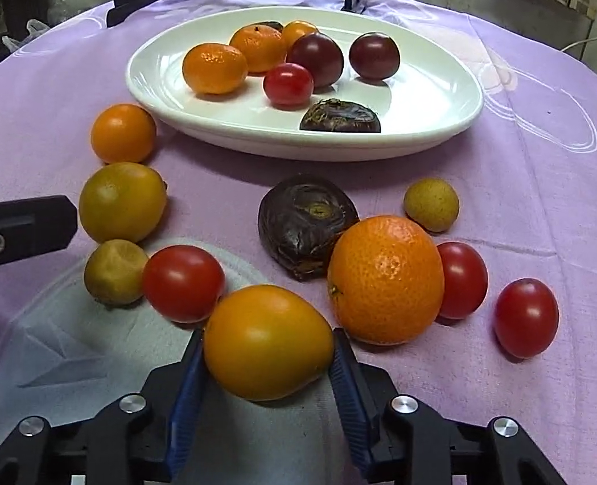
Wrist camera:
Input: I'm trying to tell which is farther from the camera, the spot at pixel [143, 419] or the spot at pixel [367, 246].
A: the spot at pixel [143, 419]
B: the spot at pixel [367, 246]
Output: B: the spot at pixel [367, 246]
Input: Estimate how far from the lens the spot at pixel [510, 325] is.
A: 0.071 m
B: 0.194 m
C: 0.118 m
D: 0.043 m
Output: C: 0.118 m
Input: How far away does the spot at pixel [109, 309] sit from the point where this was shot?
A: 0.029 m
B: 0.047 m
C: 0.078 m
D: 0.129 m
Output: D: 0.129 m
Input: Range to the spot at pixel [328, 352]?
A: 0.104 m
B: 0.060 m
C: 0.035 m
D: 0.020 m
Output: A: 0.104 m
